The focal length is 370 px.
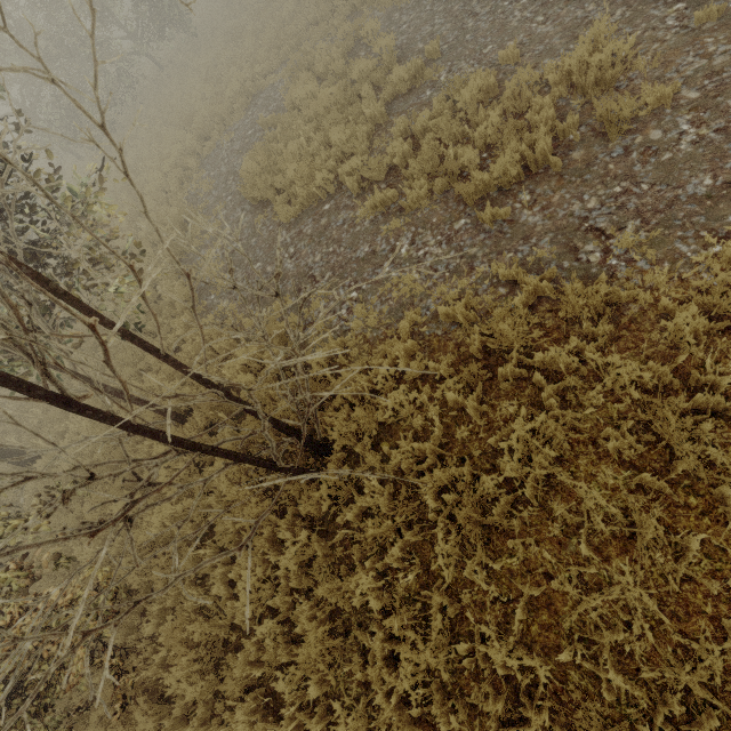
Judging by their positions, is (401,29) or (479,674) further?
(401,29)

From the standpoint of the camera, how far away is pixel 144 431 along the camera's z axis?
3215 millimetres

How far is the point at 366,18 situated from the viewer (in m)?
11.1

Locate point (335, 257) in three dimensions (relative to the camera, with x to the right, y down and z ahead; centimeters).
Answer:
(-63, -223, 755)

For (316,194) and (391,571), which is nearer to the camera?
(391,571)

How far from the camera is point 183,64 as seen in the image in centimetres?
2177

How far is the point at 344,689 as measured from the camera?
4.14 m

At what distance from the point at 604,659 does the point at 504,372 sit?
9.47 feet

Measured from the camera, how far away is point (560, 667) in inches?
133

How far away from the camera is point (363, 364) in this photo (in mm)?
5992

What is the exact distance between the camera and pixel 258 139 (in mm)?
12219

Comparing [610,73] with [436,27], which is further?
[436,27]

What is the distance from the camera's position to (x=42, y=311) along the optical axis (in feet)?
20.0

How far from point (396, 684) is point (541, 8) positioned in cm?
1201

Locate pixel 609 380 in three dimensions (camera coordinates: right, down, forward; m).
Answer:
(2.55, 0.16, 3.82)

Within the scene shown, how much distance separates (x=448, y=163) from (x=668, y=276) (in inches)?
154

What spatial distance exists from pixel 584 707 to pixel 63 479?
1022 centimetres

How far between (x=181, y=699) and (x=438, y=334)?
6.10 metres

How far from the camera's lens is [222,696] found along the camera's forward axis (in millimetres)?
4793

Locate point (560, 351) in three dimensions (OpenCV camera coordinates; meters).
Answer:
(2.20, -0.16, 4.12)

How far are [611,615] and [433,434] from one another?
2336mm

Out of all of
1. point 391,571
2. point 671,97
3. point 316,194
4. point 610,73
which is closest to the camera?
point 391,571

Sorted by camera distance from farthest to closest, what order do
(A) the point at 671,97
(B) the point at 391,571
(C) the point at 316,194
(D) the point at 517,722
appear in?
(C) the point at 316,194
(A) the point at 671,97
(B) the point at 391,571
(D) the point at 517,722
